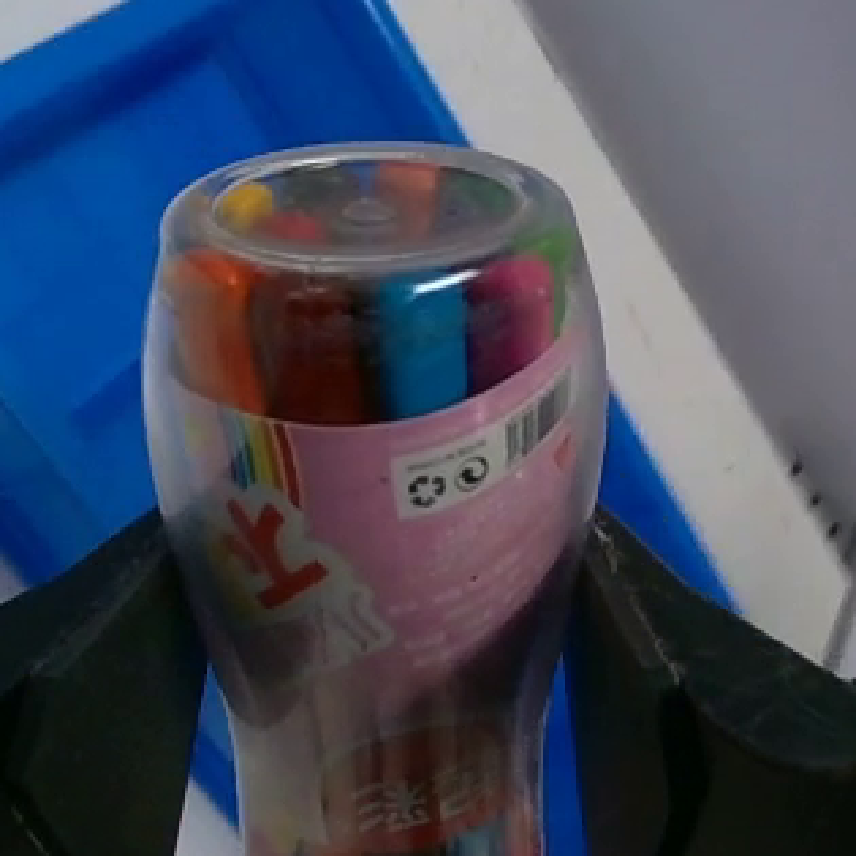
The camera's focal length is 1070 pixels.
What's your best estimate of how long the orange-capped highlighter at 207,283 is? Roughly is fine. Approximately 15 mm
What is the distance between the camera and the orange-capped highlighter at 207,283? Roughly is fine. Approximately 102 mm
